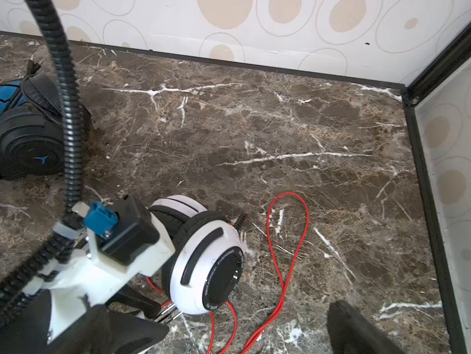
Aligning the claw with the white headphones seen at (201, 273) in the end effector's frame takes 16 mm left and 79 mm down.
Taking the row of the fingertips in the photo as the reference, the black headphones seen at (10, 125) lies above it.
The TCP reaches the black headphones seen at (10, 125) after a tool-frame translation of 273 mm left, 17 mm up and 240 mm forward.
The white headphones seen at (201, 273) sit 124 mm from the gripper's fingertips.
